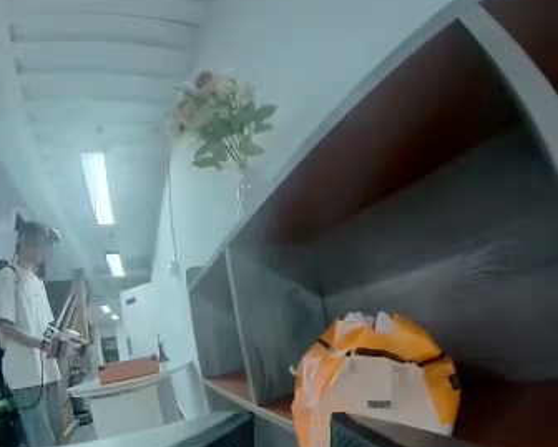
<question>Is the point at column 394, row 311 less than 10 cm away from where the picture was taken? Format: JSON</question>
<answer>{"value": false}</answer>
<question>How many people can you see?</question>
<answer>One person</answer>
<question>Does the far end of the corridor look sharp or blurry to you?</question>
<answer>Blurry</answer>
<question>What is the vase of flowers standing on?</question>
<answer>On top of the shelf unit</answer>
<question>Find the distance between the spot at pixel column 381, row 376 and the camera. (in cm) Round it. Format: JSON</question>
<answer>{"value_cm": 11}</answer>
<question>Please verify whether the lens is less than 7 cm from the point at column 500, row 298. Format: JSON</question>
<answer>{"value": false}</answer>
